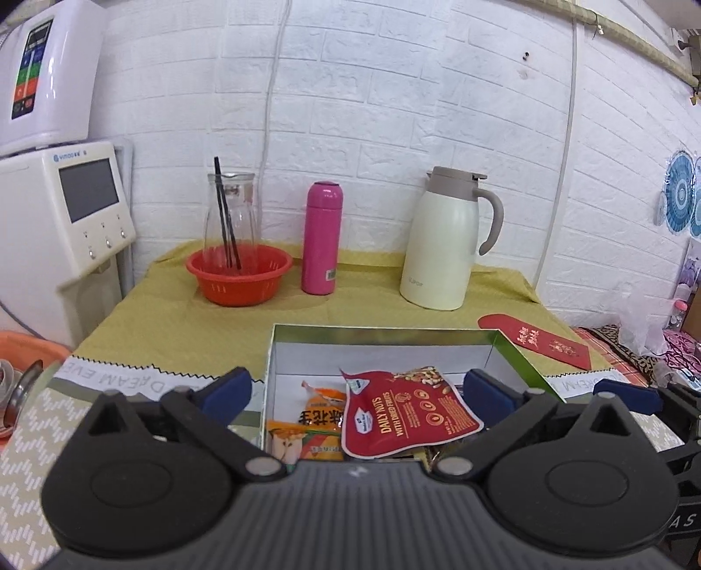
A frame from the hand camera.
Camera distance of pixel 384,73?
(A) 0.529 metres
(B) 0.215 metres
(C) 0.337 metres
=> (A)
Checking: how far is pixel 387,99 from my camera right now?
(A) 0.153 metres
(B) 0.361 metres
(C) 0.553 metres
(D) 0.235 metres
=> (C)
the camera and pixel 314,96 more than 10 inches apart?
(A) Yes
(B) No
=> (A)
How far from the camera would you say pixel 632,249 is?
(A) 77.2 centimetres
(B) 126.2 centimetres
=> (A)
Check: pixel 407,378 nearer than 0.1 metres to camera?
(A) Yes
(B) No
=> (B)
